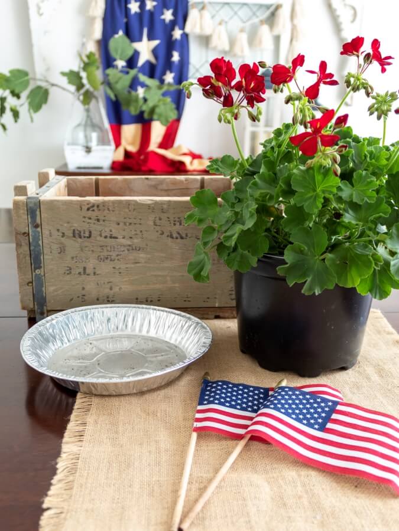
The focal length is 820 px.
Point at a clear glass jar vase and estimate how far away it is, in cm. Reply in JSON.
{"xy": [88, 138], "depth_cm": 247.6}
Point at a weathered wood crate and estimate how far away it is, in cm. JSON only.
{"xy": [112, 244], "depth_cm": 109.4}
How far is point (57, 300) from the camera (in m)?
1.105
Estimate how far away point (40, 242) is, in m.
1.087
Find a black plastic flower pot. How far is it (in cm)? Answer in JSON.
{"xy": [297, 322], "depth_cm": 94.6}
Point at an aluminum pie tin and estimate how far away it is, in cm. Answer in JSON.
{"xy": [114, 347], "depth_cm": 101.1}
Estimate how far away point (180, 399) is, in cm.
92.0
